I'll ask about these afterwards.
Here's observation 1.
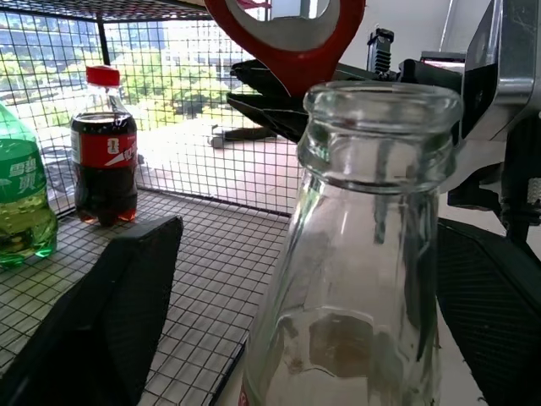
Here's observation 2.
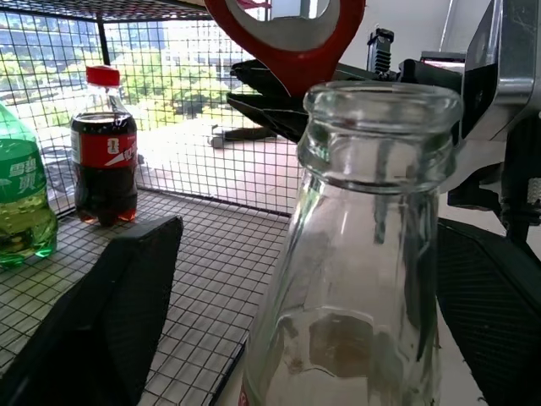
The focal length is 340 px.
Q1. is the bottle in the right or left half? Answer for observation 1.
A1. Left

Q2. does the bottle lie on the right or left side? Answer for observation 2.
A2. Left

